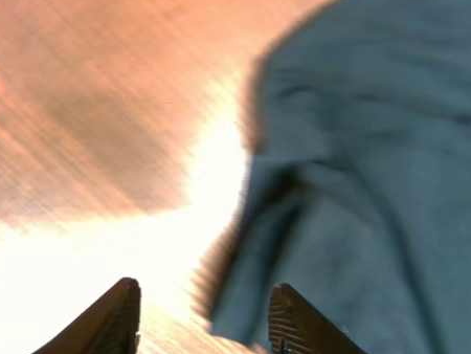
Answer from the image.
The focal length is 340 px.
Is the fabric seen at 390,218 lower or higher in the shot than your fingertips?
Higher.
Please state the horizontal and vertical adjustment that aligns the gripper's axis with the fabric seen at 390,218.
5.3 inches to the right / 2.5 inches down.
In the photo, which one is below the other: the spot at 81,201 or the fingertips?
The fingertips.
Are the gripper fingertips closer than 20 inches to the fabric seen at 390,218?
Yes.
